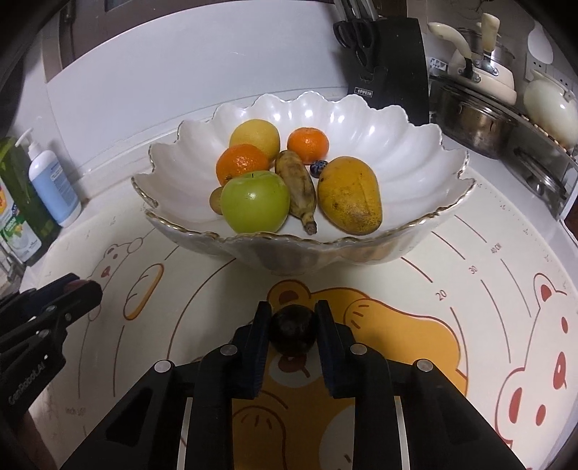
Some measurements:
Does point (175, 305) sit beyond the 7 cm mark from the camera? Yes
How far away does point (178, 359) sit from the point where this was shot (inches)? 4.5 in
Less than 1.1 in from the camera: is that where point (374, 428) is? No
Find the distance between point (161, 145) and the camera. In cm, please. 17.3 cm
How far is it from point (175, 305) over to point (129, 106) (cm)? 31.8 cm
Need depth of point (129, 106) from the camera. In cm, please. 22.0 cm
